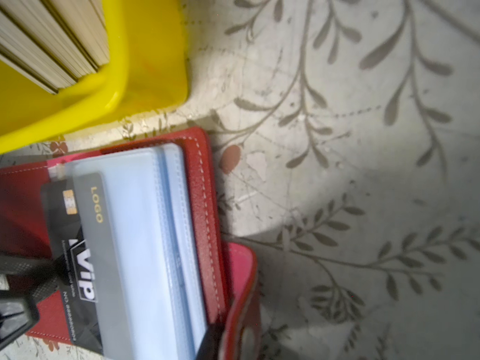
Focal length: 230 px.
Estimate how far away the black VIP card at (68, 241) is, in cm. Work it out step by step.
Physical size: about 8.5 cm
Edge pixels: (56, 181), (90, 350)
Size in the image = sqrt((90 - 56)^2 + (350 - 181)^2) = 172 px
Distance = focal length * physical size / size in the image = 230 * 8.5 / 172 = 11.4 cm
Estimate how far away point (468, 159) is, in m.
0.06
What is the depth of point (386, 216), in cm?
6.9
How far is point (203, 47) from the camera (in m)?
0.09
